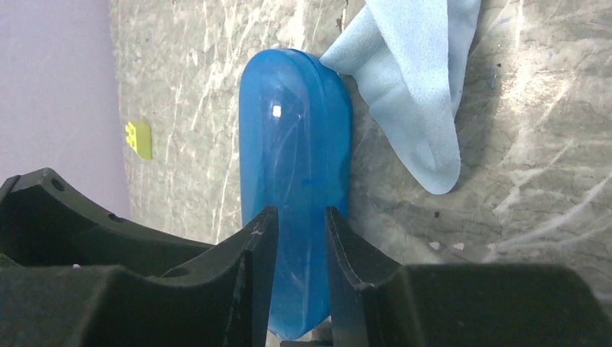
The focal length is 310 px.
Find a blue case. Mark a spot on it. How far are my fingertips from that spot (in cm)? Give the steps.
Where the fingertips would meet: pixel (299, 211), depth: about 14.9 cm
Blue case: pixel (296, 110), depth: about 14.4 cm
Forward = object depth - fingertip depth = 14.4 - 14.9 = -0.5 cm
Right of the fingertips: about -0.1 cm
Down from the fingertips: about -4.7 cm
Straight-line distance = sqrt(forward^2 + right^2 + down^2) = sqrt((-0.5)^2 + (-0.1)^2 + (-4.7)^2) = 4.7 cm
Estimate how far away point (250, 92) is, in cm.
15.8
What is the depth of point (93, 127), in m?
0.554
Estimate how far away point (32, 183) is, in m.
0.142
